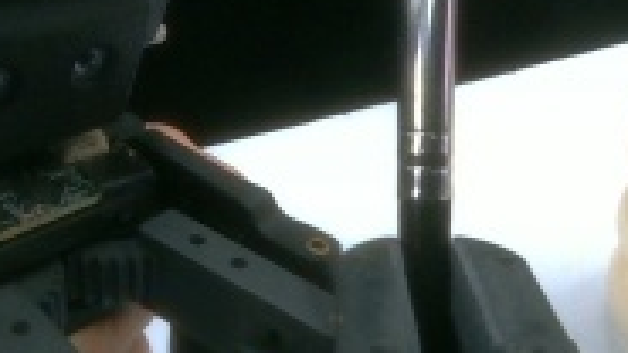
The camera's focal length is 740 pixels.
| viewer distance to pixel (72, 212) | 14.1 centimeters |
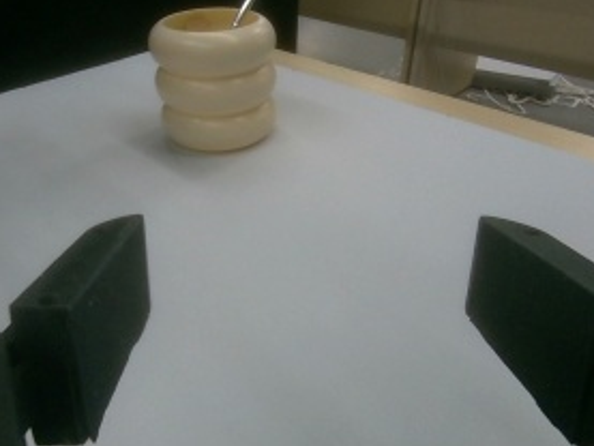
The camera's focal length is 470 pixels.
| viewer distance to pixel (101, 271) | 7.5 centimeters |
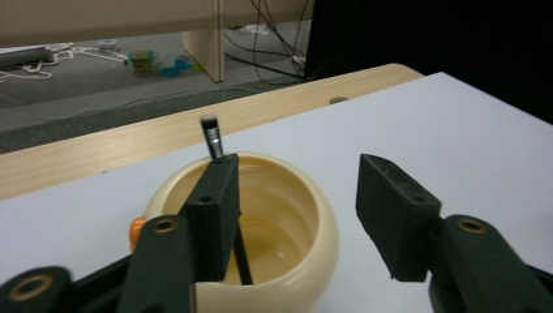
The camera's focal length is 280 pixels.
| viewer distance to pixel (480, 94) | 48.8 centimeters |
